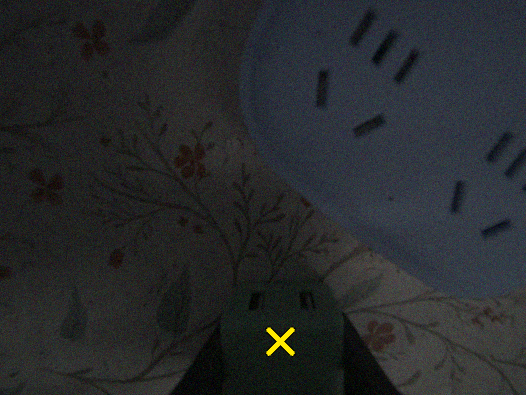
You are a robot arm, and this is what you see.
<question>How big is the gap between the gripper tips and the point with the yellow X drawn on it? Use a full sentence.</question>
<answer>Distance from the claw tips to the point with the yellow X drawn on it is estimated at 24 mm.</answer>
